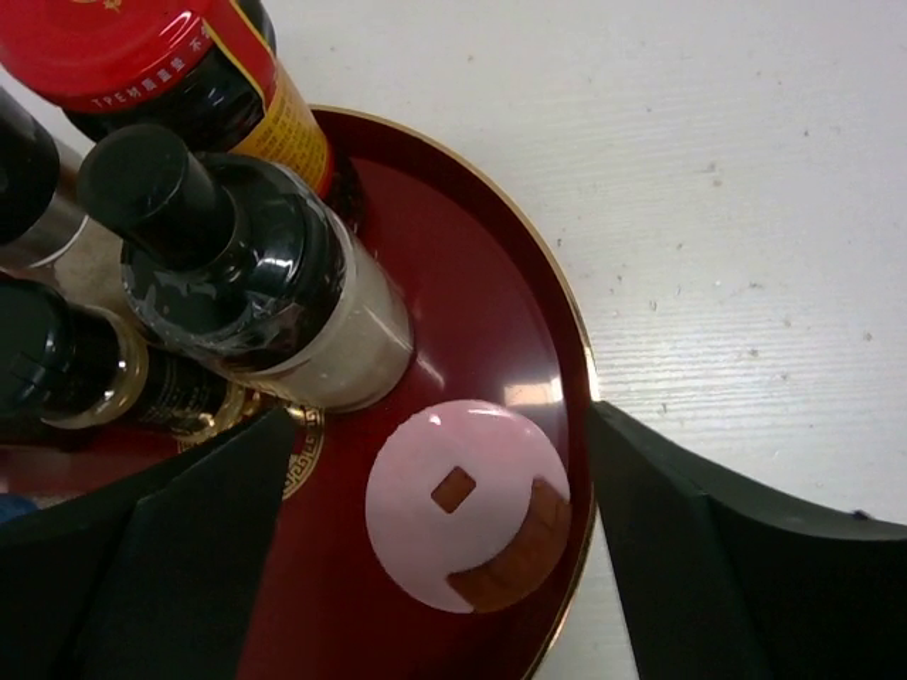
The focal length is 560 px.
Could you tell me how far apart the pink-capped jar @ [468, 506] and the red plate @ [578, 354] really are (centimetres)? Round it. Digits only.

7

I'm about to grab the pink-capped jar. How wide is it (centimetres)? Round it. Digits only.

8

